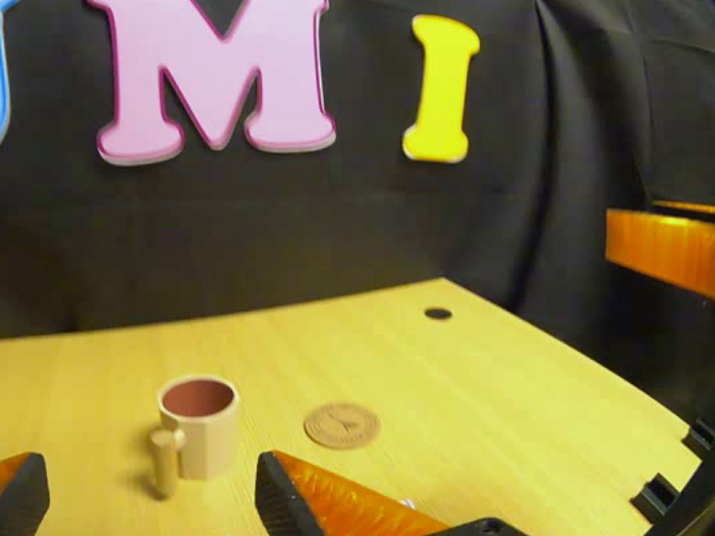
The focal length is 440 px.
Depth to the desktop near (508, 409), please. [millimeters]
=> I'd say 548 mm.
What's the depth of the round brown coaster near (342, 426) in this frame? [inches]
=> About 19.5 in from the camera.
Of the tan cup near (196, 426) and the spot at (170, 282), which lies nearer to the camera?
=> The tan cup near (196, 426), it seems.
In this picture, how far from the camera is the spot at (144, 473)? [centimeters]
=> Roughly 36.4 cm.
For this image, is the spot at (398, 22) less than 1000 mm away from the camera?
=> yes
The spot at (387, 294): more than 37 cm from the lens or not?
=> yes
